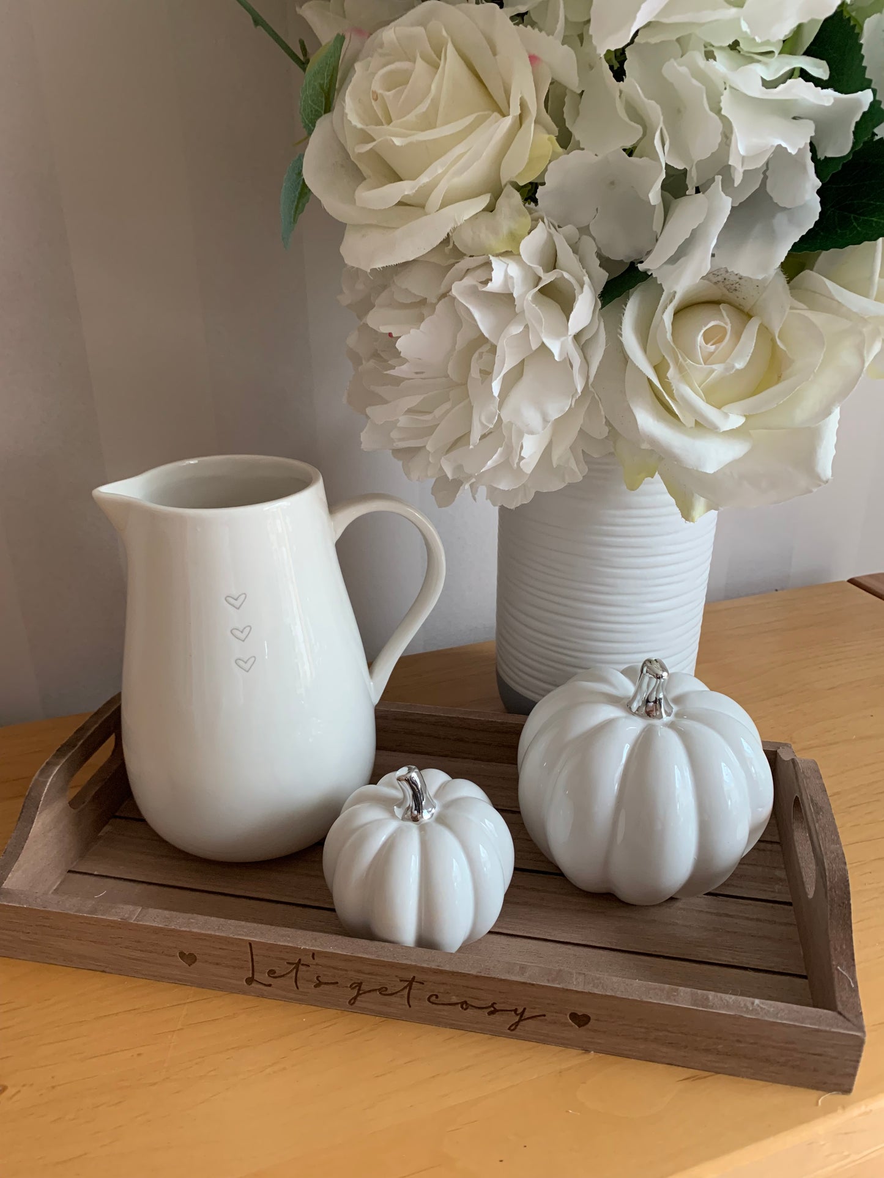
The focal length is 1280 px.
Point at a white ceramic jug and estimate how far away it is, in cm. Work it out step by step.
Position in the image: (249, 654)
Edge pixels: (241, 456), (252, 859)
Span in the image = √((252 − 241)² + (859 − 456)²) = 403 px
True span ≈ 19.1 cm
Depth = focal length × true span / span in the image = 1280 × 19.1 / 403 = 60.7 cm
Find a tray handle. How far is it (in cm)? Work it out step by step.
Position in the image: (816, 881)
Edge pixels: (787, 744), (856, 1025)
Span in the image = √((856 − 787)² + (1025 − 744)²) = 289 px
True span ≈ 13.3 cm
Depth = focal length × true span / span in the image = 1280 × 13.3 / 289 = 58.9 cm
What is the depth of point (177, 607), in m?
0.59
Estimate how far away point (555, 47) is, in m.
0.51
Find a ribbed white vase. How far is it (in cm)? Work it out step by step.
Position in the image: (596, 583)
Edge pixels: (498, 663), (714, 513)
Span in the image = √((714 − 498)² + (663 − 513)²) = 263 px
True span ≈ 14.3 cm
Depth = focal length × true span / span in the image = 1280 × 14.3 / 263 = 69.6 cm
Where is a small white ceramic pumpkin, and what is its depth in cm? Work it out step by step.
Position in the image: (643, 784)
Edge pixels: (521, 743), (766, 821)
Span in the image = √((766 − 521)² + (821 − 743)²) = 257 px
True span ≈ 12.1 cm
Depth = focal length × true span / span in the image = 1280 × 12.1 / 257 = 60.3 cm
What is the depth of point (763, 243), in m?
0.53
